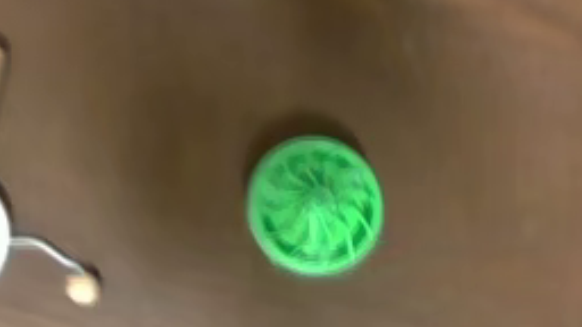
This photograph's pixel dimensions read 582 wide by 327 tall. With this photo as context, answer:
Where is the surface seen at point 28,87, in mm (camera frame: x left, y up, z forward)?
(108, 31, 299)

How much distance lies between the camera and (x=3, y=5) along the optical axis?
304mm

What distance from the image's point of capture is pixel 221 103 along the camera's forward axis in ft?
1.013

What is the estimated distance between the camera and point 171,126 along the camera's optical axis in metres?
0.304

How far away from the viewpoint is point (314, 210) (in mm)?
277

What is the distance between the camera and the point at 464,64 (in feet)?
1.071

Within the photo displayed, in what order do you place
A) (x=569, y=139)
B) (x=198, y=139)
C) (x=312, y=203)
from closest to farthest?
(x=312, y=203) < (x=198, y=139) < (x=569, y=139)

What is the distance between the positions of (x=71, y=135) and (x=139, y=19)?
0.186 feet

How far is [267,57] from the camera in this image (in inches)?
12.40

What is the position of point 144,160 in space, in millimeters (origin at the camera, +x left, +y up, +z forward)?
(60, 1, 300)

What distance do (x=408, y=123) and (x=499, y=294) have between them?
0.080m

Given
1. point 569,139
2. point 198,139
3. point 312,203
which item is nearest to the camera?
point 312,203

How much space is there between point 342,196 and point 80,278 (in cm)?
10.6

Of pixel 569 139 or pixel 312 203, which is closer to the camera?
pixel 312 203

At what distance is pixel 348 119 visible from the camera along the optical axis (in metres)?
0.315

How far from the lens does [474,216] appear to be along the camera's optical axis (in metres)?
0.314

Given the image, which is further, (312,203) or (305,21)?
(305,21)

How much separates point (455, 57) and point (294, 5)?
0.239 feet

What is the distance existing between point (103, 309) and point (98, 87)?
3.59 inches

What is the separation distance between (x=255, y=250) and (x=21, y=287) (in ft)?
0.310

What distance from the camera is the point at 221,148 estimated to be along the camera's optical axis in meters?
0.305

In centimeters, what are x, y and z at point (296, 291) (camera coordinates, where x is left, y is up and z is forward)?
(-0.2, -5.2, 29.8)
